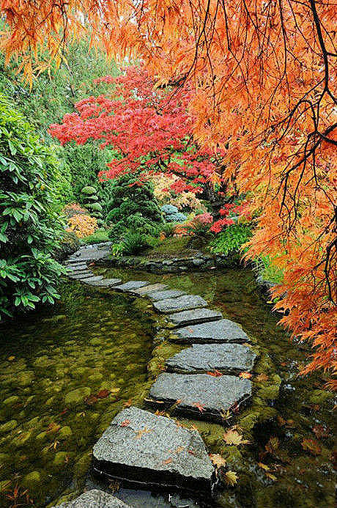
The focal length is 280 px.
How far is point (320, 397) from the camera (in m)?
1.724
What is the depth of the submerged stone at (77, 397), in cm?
191.6
